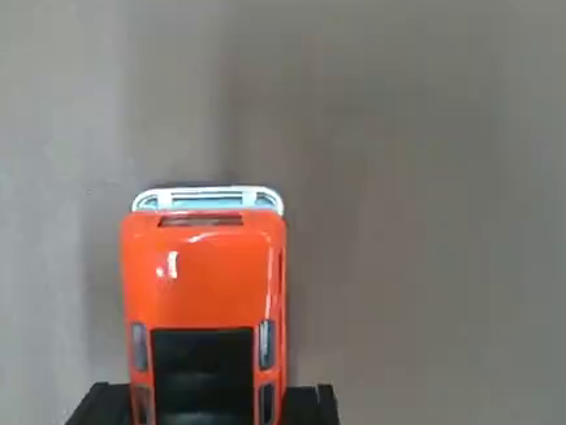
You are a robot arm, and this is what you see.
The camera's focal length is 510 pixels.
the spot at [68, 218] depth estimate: 6.9 inches
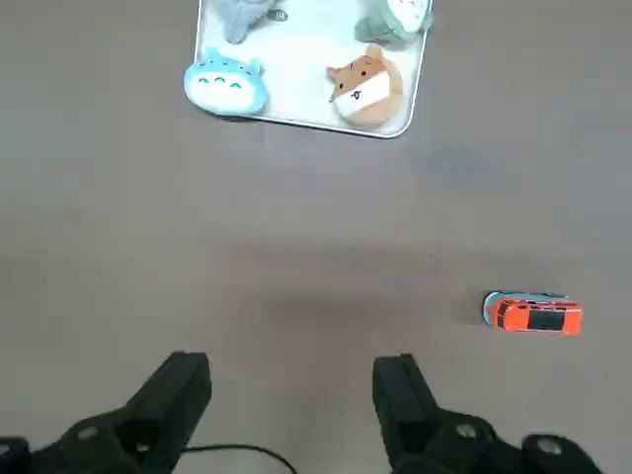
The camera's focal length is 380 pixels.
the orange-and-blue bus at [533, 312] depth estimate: 20.7 inches
